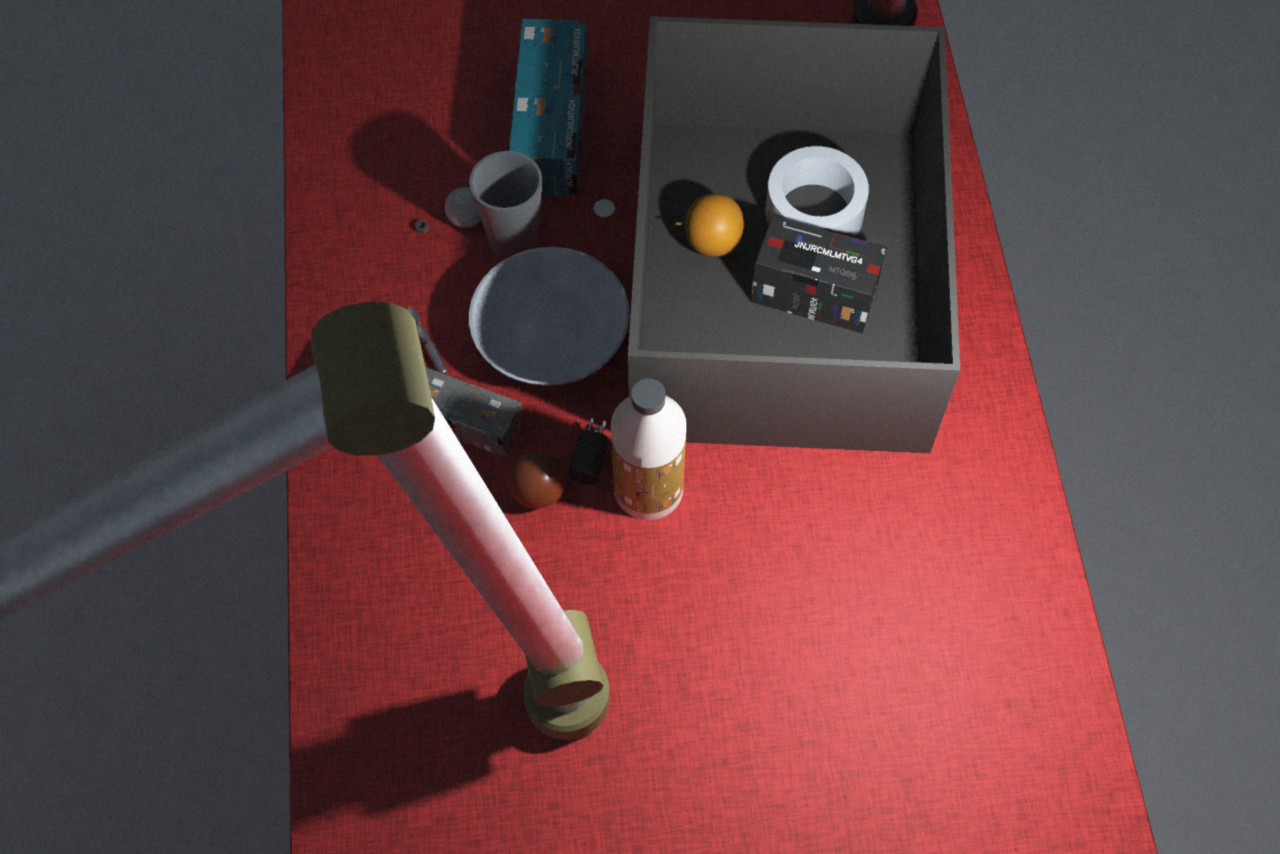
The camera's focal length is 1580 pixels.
- In this picture, how far from the camera is the box located at 817,274? I need it in cm. A rough figure will do. Leave out the unit.
= 158
- I'm wondering how far the box located at 817,274 is from the cup located at 507,190. I need it in cm. A rough figure will do. Leave out the unit.
= 34
- Distance of the ball located at 462,208 from the lens? I need it in cm. A rough figure will do. Leave out the unit.
= 167
- depth from camera for the cup located at 507,190
I need it in cm. A rough figure will do. Leave out the unit.
= 166
- Between point 1093,363 and point 677,462, which is nearer the lens?
= point 677,462
- Distance of the ball located at 462,208 relative to point 975,133? I need it in cm. A rough figure will do. Leave out the unit.
= 141
